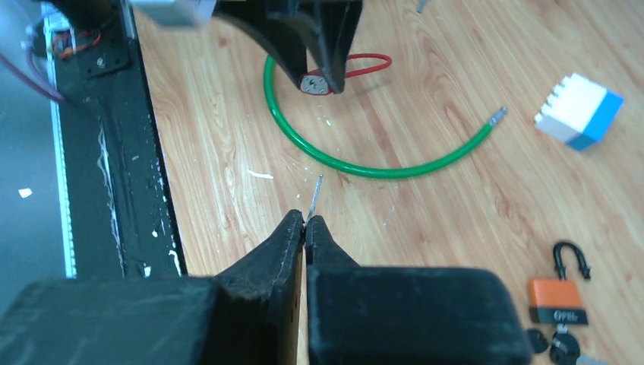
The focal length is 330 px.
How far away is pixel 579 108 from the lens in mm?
360

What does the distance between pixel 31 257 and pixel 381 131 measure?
17.45 inches

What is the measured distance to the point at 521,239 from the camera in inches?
13.89

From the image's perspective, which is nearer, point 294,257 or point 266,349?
point 266,349

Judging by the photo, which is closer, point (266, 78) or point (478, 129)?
point (478, 129)

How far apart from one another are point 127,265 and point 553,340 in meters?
0.452

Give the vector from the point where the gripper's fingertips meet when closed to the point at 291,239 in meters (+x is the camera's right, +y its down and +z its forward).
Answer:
(-0.003, 0.002, -0.040)

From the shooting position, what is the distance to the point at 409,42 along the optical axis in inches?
17.23

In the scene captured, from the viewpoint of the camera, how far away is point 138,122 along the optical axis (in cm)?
42.9

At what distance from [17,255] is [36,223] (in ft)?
0.130

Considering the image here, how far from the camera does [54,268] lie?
375 mm

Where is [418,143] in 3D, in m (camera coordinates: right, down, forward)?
(0.121, -0.045, 0.394)

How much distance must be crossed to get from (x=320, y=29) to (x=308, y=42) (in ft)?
0.066

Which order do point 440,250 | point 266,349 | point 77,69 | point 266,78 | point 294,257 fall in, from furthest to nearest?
point 77,69, point 266,78, point 440,250, point 294,257, point 266,349

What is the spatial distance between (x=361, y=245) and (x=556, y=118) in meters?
0.260

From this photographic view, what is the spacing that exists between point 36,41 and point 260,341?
0.631 metres

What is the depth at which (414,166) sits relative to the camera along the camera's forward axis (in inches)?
15.18

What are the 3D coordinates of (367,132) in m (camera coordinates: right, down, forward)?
(0.060, -0.059, 0.402)

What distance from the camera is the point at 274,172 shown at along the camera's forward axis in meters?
0.395

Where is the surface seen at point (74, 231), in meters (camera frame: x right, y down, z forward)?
(-0.293, 0.061, 0.386)

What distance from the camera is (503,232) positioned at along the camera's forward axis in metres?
0.356

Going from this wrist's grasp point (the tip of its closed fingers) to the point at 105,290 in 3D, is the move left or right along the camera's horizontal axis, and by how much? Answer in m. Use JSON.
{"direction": "left", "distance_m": 0.016}

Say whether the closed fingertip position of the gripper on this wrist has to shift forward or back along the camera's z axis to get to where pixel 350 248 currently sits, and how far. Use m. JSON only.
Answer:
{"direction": "forward", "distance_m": 0.213}

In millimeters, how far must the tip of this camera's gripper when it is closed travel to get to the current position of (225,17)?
164

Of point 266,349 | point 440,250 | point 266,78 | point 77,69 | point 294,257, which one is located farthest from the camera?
point 77,69

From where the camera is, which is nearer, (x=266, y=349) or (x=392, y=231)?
(x=266, y=349)

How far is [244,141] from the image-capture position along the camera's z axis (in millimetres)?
410
